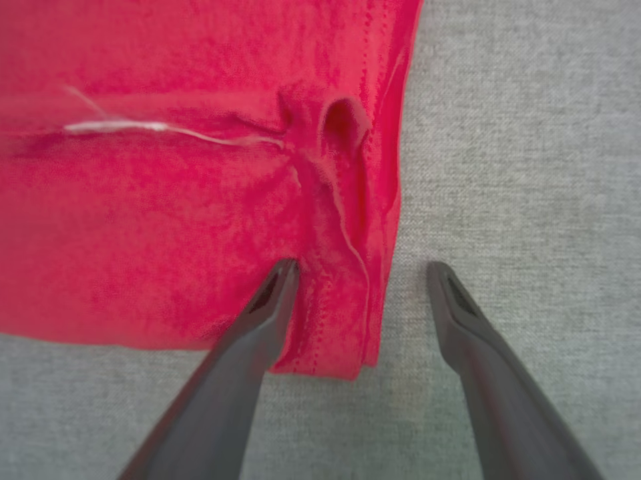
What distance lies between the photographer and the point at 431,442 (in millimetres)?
98

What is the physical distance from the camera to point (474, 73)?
0.09 meters

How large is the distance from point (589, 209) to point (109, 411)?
163 mm

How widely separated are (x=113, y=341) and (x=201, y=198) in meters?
0.05

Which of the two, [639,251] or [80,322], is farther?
[80,322]

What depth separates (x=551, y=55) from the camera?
90 millimetres

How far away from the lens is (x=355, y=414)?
0.332 ft

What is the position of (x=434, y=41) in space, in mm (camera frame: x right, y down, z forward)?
(34, -59, 94)

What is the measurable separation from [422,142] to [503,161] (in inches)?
0.96

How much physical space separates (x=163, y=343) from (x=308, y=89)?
0.291 ft

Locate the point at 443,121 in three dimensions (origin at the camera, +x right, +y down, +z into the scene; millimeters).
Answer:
(36, -35, 93)

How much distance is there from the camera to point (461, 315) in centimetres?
7.7

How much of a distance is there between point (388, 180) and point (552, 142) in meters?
0.05

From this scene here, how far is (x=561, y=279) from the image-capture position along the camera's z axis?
0.09 meters

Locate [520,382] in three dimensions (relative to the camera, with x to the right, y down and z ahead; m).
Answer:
(0.039, 0.028, 0.061)

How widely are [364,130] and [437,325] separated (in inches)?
2.25

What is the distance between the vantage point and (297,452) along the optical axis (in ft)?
0.34

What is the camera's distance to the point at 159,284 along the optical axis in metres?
0.10

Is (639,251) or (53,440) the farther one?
(53,440)

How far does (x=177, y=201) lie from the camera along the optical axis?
0.10 metres
